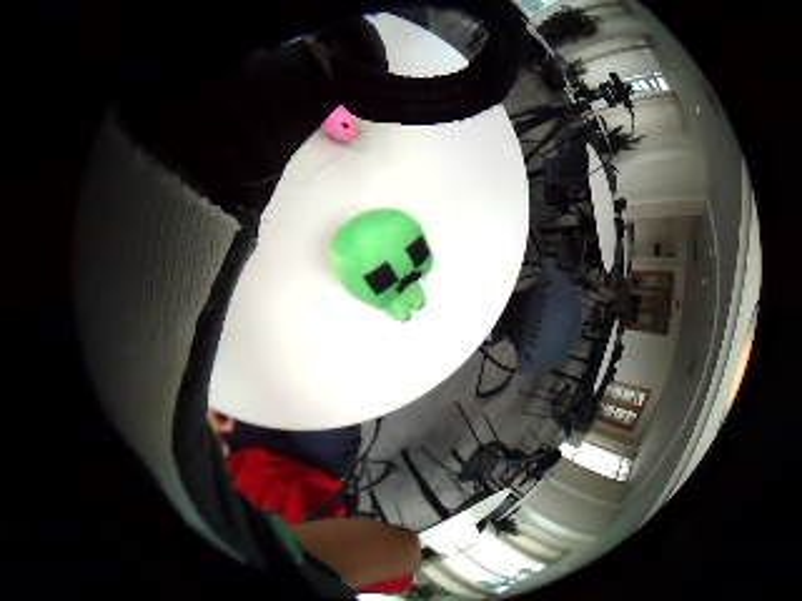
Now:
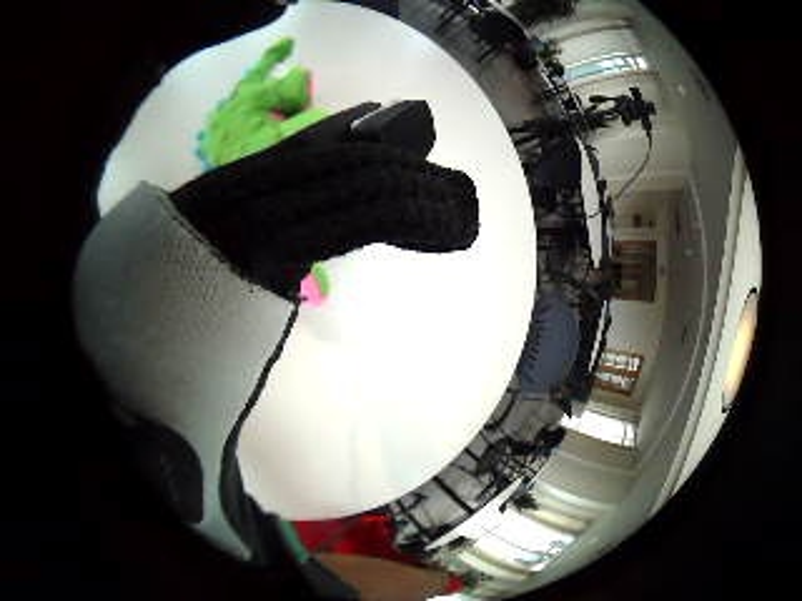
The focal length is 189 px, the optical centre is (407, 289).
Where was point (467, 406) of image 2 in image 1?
[454, 312]
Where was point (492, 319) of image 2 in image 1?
[479, 234]
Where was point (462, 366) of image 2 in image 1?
[449, 262]
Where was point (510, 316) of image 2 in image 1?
[497, 241]
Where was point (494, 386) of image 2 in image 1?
[484, 307]
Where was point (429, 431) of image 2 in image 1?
[414, 324]
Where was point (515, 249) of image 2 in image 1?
[501, 190]
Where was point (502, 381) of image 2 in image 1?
[492, 307]
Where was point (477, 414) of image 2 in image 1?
[465, 331]
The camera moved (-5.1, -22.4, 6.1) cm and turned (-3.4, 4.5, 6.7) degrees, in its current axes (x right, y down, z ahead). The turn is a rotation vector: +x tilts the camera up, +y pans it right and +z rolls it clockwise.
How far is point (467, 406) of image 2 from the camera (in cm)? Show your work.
Same point in image 1: (454, 312)
Lens distortion: too large to triangulate
Depth by eye ≈ 33.4 cm
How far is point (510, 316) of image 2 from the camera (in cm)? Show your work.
Same point in image 1: (497, 241)
Lens distortion: too large to triangulate
Depth by eye ≈ 37.2 cm
